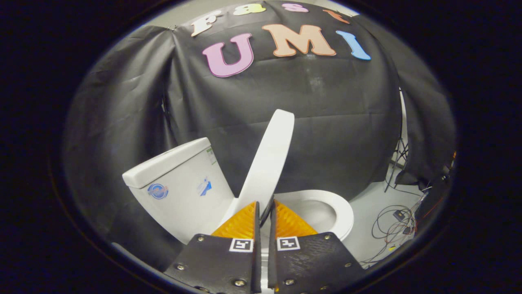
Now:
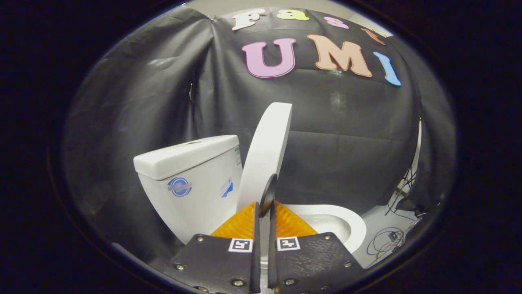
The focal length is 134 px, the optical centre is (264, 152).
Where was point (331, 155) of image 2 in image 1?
[307, 139]
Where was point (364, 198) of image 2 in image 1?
[353, 177]
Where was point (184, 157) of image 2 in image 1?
[156, 166]
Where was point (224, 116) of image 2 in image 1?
[198, 120]
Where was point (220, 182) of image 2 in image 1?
[195, 182]
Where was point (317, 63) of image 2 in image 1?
[275, 52]
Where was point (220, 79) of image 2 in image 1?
[187, 86]
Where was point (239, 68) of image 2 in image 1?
[203, 72]
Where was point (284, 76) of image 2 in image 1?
[245, 71]
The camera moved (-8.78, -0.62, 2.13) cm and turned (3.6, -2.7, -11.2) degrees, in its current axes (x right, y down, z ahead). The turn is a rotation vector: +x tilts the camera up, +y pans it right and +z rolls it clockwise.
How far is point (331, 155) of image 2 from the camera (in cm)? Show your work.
Same point in image 1: (307, 139)
Lens distortion: too large to triangulate
Depth ~ 64.1 cm
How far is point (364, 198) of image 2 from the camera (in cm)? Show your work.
Same point in image 1: (353, 177)
Lens distortion: too large to triangulate
Depth ~ 62.3 cm
